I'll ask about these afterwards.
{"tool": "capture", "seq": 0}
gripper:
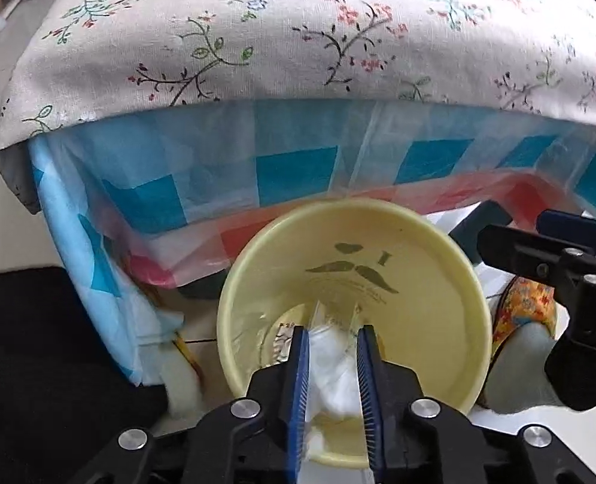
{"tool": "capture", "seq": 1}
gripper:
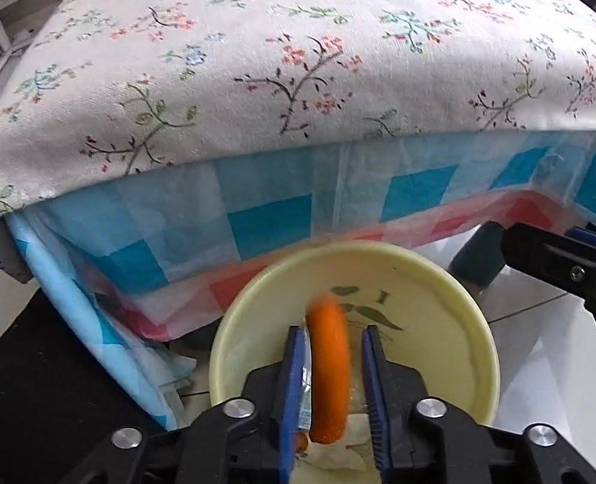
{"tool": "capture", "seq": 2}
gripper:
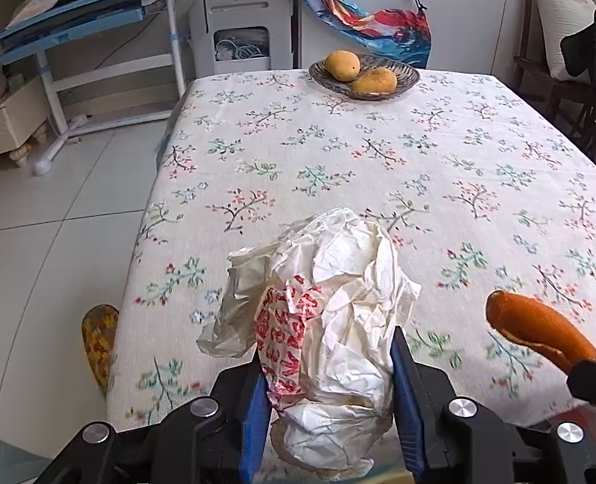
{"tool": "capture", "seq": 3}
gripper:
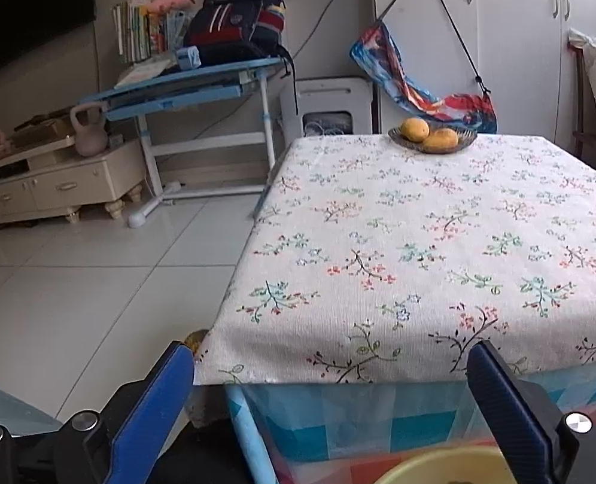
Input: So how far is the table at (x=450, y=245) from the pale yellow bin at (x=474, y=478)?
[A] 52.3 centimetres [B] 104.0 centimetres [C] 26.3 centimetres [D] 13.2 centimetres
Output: C
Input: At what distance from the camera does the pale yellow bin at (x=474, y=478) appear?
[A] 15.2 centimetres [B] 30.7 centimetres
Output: B
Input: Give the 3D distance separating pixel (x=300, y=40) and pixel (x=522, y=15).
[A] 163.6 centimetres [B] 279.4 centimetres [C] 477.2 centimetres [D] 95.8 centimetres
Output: D
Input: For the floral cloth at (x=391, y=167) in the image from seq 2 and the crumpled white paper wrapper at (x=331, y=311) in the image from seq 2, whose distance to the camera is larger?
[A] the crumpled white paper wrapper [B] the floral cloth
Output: B
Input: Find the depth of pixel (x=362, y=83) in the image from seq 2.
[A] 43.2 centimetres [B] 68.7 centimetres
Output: A
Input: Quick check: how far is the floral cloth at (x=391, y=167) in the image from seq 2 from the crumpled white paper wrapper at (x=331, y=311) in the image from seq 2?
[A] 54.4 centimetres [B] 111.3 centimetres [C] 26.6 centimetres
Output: C
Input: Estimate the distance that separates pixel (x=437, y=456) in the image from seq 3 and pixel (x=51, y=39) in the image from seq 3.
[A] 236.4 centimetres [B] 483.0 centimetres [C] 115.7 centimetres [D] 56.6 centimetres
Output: A
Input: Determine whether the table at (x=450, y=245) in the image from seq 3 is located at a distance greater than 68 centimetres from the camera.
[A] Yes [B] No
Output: B
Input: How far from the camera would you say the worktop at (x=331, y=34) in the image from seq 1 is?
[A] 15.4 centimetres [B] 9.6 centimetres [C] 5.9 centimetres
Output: A
